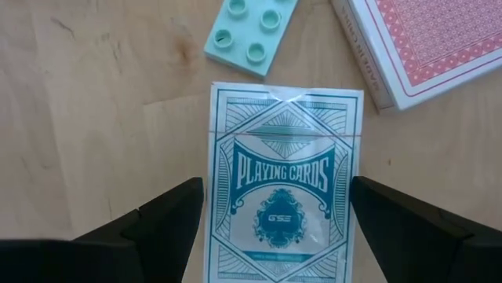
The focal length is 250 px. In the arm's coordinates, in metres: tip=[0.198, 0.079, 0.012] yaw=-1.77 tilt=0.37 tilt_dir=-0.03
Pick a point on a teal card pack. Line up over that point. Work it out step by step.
Teal card pack: at (282, 188)
Where the gripper would land: (276, 186)
Offset right in the image ≈ 0.002 m
Offset up in the image ≈ 0.000 m
Image right, in the arm's axes = (cos(yaw), sin(yaw)) = (cos(-1.77), sin(-1.77)) = (-0.198, -0.980)
Image up, in the arm's axes = (-sin(yaw), cos(yaw)) = (0.980, -0.198)
Move = offset right × image right + offset up × image up = 0.002 × (-0.198, -0.980) + 0.000 × (0.980, -0.198) = (0.000, -0.002) m
Target = tip + move = (0.198, 0.079) + (0.000, -0.002) = (0.198, 0.077) m
Distance to move = √(0.000² + (-0.002)²) = 0.002 m
Lined up to begin with (within 0.02 m)? 0.002 < 0.02, so yes
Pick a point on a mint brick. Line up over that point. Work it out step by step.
Mint brick: at (252, 31)
Where the gripper would land: (276, 186)
Offset right in the image ≈ -0.011 m
Offset up in the image ≈ 0.068 m
Image right, in the arm's axes = (cos(yaw), sin(yaw)) = (cos(-1.77), sin(-1.77)) = (-0.198, -0.980)
Image up, in the arm's axes = (-sin(yaw), cos(yaw)) = (0.980, -0.198)
Move = offset right × image right + offset up × image up = -0.011 × (-0.198, -0.980) + 0.068 × (0.980, -0.198) = (0.069, -0.003) m
Target = tip + move = (0.198, 0.079) + (0.069, -0.003) = (0.267, 0.076) m
Distance to move = √(0.069² + (-0.003)²) = 0.069 m
Lined up to begin with (within 0.02 m)? 0.069 ≥ 0.02, so no
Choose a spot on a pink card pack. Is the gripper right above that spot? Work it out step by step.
Pink card pack: at (423, 43)
Where the gripper would land: (276, 186)
Offset right in the image ≈ 0.063 m
Offset up in the image ≈ 0.062 m
Image right, in the arm's axes = (cos(yaw), sin(yaw)) = (cos(-1.77), sin(-1.77)) = (-0.198, -0.980)
Image up, in the arm's axes = (-sin(yaw), cos(yaw)) = (0.980, -0.198)
Move = offset right × image right + offset up × image up = 0.063 × (-0.198, -0.980) + 0.062 × (0.980, -0.198) = (0.048, -0.074) m
Target = tip + move = (0.198, 0.079) + (0.048, -0.074) = (0.246, 0.005) m
Distance to move = √(0.048² + (-0.074)²) = 0.088 m
Lined up (within 0.02 m)? 0.088 ≥ 0.02, so no
